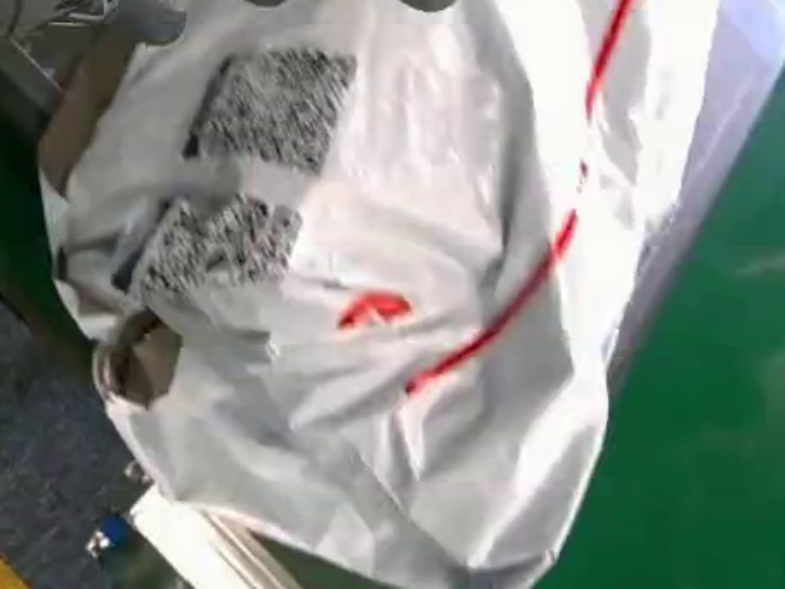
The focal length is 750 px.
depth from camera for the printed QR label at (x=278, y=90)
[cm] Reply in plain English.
The depth of the printed QR label at (x=278, y=90) is 18.7 cm.
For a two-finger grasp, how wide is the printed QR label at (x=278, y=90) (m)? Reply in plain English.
The width across the printed QR label at (x=278, y=90) works out to 0.035 m.
